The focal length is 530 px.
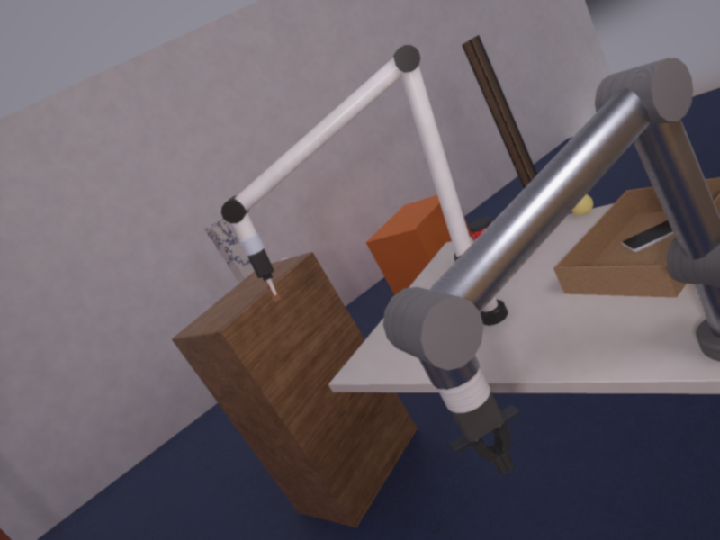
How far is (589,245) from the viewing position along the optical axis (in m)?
1.33

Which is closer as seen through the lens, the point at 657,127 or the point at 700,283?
the point at 657,127

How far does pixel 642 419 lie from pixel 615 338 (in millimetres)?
1224

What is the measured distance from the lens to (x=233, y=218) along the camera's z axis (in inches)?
47.88

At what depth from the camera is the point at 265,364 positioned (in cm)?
207.3

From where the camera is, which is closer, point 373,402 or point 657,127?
point 657,127

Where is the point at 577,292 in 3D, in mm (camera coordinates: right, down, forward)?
(515, 54, 1248)

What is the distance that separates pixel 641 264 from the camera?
48.14 inches

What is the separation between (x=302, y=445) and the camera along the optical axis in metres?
2.14

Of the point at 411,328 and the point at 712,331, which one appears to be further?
the point at 712,331

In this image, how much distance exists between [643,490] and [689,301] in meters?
1.05

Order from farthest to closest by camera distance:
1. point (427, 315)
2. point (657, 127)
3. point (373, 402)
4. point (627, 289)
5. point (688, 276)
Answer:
point (373, 402) → point (627, 289) → point (688, 276) → point (657, 127) → point (427, 315)

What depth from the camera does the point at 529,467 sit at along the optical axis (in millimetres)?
2098

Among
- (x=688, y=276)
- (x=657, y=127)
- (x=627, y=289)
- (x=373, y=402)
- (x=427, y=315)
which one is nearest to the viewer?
(x=427, y=315)

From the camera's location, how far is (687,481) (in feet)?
5.66

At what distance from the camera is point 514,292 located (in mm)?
1410

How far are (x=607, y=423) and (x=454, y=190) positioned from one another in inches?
55.58

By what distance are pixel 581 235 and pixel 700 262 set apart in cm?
71.1

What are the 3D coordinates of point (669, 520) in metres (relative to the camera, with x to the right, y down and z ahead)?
(0.966, 0.784, 1.647)

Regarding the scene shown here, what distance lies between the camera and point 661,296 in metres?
1.09

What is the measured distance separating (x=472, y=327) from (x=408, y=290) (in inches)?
3.68

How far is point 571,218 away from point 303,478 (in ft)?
5.05

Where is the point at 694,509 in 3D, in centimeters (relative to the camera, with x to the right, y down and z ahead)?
(103.9, 74.6, 163.7)
